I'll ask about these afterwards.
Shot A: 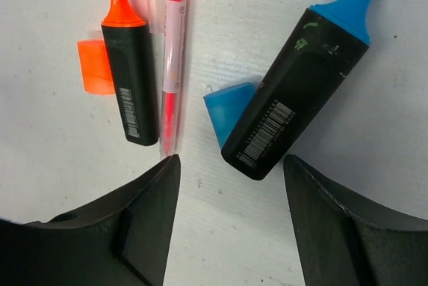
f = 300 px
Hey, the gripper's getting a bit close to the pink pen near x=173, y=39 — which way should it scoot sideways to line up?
left
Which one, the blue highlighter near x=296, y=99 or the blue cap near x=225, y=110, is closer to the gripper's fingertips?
blue cap
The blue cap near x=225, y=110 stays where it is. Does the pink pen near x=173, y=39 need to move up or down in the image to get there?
down
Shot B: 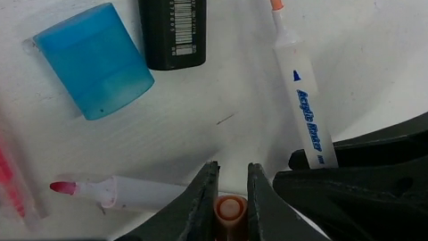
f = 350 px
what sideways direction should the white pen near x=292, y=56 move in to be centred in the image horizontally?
left
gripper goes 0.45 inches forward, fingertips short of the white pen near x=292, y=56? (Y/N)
Y
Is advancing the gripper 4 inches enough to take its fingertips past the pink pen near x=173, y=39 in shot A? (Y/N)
Y
